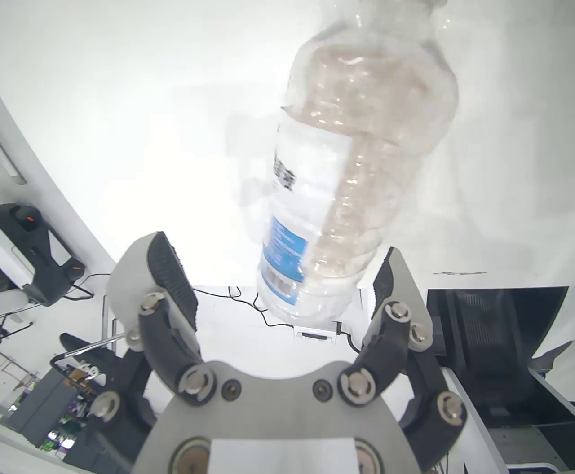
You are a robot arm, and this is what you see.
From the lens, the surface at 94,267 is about 57 inches away.
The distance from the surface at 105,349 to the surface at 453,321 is 70 inches.
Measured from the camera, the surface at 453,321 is 22 inches away.
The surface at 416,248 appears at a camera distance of 6 inches.
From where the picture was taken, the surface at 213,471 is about 2 inches away.
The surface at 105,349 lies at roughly 50 inches from the camera.
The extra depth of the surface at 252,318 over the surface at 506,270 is 48 inches.
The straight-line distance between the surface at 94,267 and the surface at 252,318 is 47 inches.
